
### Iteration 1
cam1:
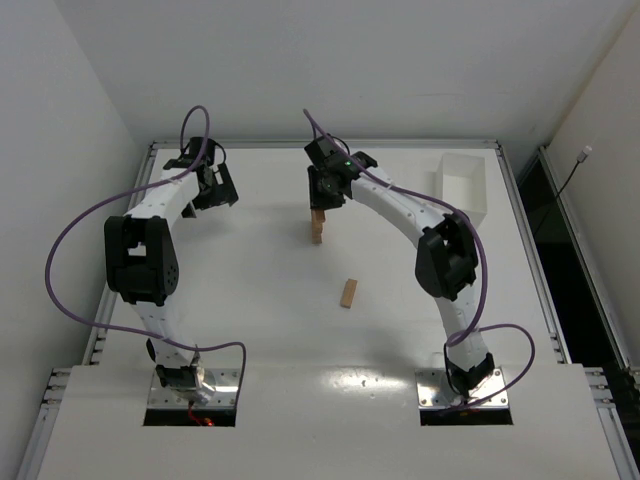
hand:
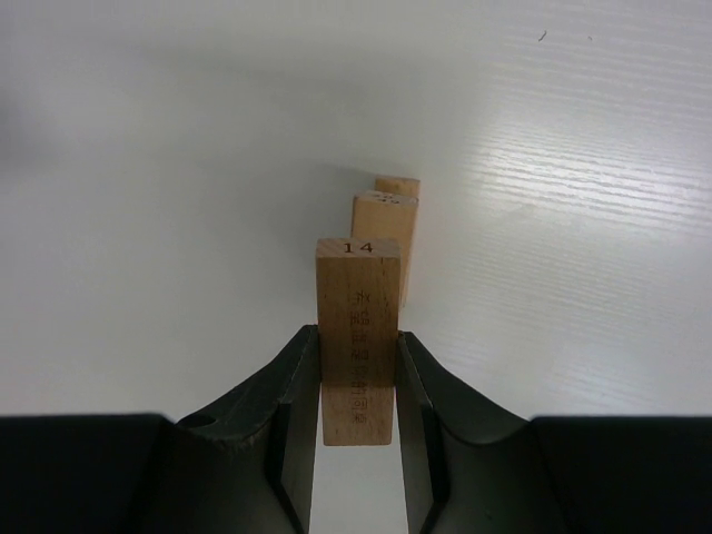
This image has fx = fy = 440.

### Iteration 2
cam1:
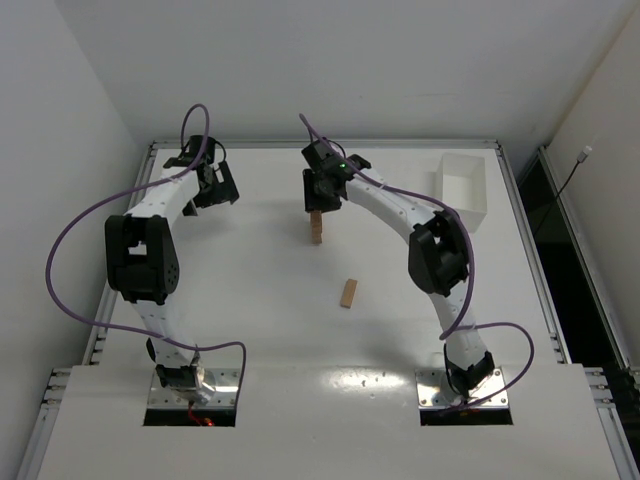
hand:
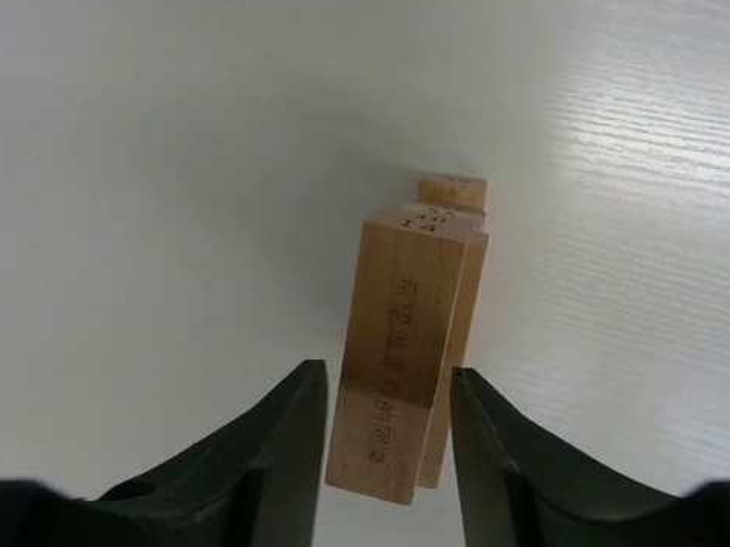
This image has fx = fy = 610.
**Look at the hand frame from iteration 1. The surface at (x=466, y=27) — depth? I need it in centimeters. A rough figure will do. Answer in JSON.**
{"answer_cm": 23}

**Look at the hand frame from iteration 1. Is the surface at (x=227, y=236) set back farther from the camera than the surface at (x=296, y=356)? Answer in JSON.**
{"answer": true}

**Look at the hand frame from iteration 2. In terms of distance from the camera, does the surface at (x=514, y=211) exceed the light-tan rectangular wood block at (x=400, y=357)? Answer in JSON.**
{"answer": true}

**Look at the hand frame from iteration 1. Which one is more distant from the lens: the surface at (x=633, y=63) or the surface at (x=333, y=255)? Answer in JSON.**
{"answer": "surface at (x=633, y=63)"}

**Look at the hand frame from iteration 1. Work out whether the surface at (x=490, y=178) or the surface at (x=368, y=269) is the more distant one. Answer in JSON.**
{"answer": "surface at (x=490, y=178)"}

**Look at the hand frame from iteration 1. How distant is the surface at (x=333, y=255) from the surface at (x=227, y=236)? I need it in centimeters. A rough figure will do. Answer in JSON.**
{"answer_cm": 18}

